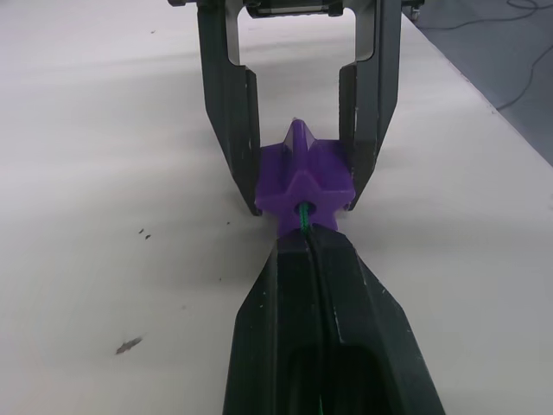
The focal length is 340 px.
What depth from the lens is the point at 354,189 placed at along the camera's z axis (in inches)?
4.42

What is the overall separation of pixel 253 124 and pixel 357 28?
0.048 m

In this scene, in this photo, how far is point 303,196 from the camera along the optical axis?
0.110 m

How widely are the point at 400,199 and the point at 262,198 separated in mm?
58

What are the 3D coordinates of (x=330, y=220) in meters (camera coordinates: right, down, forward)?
(0.018, 0.005, 0.117)

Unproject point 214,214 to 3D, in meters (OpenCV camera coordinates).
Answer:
(-0.025, 0.003, 0.139)

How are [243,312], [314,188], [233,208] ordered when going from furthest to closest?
[233,208]
[314,188]
[243,312]

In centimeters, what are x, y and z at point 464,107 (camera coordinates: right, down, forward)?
(9.9, -5.2, 17.8)

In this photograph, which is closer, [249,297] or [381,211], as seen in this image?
[249,297]

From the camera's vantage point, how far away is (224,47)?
10.6cm

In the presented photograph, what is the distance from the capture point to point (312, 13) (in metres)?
0.117

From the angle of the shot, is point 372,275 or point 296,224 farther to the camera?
point 296,224

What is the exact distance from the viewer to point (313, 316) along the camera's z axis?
62 millimetres

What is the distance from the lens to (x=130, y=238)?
134mm

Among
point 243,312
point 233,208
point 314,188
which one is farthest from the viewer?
point 233,208

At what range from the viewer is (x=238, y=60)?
4.53 inches

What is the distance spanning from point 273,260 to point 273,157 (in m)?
0.056

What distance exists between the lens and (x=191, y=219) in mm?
138

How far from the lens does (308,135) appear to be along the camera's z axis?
0.117 meters

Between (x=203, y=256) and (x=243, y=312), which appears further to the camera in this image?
(x=203, y=256)

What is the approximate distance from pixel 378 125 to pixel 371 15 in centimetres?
3.3
